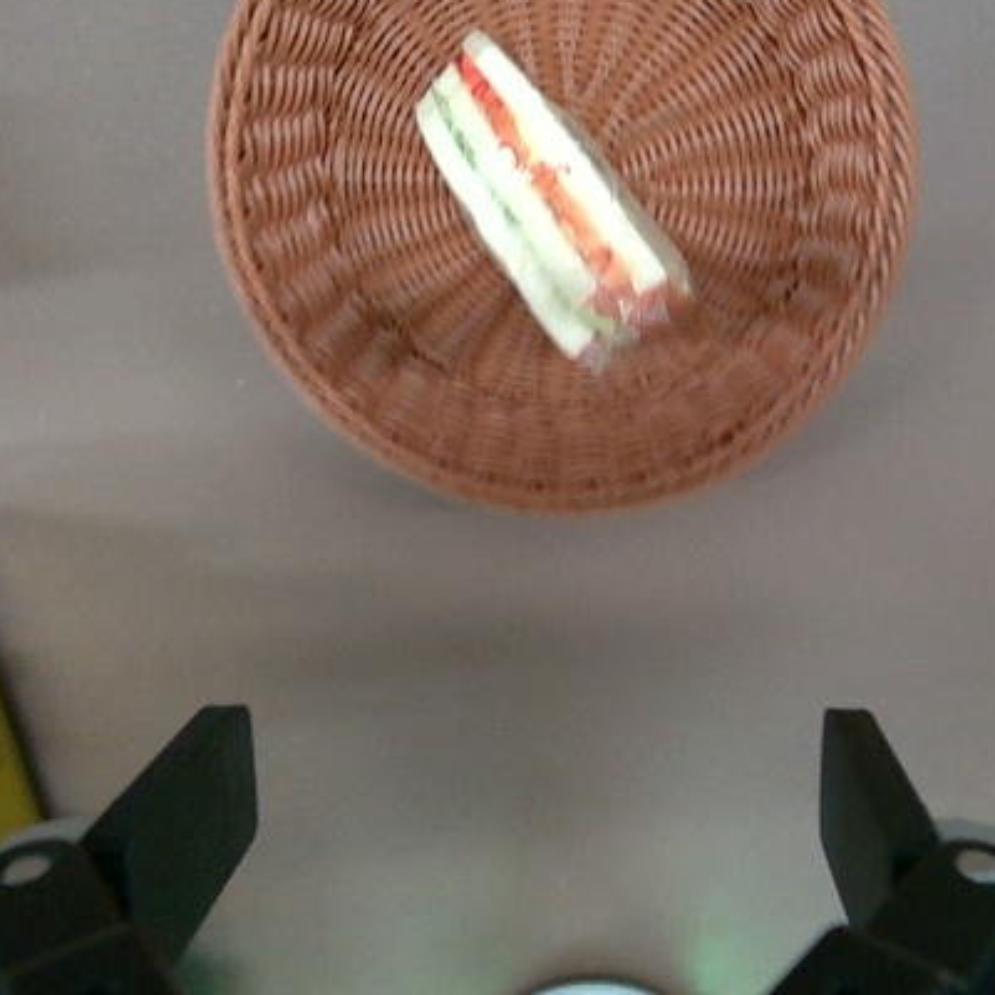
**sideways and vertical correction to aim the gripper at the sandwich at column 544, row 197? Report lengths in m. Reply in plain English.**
Correction is 0.014 meters to the left and 0.099 meters up.

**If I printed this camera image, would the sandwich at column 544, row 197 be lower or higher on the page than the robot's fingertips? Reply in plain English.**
The sandwich at column 544, row 197 is higher in the camera image.

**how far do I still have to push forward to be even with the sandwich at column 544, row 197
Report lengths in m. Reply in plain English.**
About 0.216 meters, forward only.

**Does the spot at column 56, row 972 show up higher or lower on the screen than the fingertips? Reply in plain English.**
The spot at column 56, row 972 is lower in the image.

